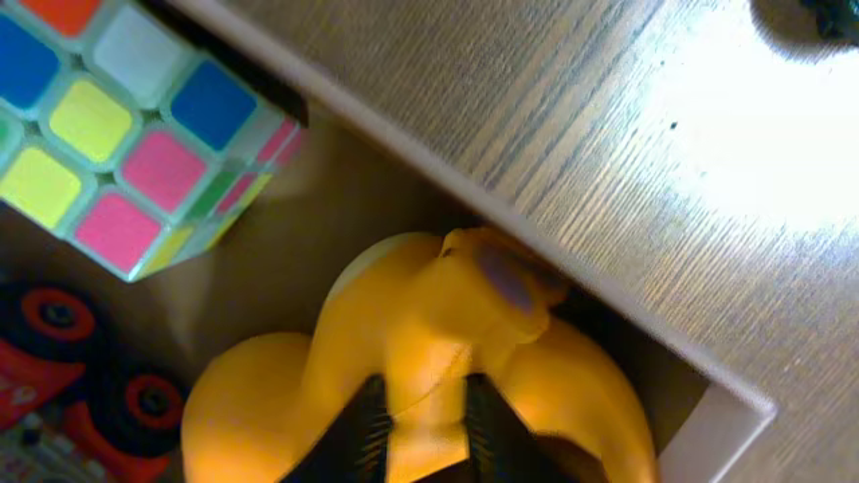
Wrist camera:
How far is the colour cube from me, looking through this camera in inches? 4.0
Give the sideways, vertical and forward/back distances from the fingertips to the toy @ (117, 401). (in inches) 4.1 left / 1.6 down / 1.4 forward
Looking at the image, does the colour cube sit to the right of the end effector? nope
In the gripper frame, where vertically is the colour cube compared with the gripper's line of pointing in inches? 1.9 up
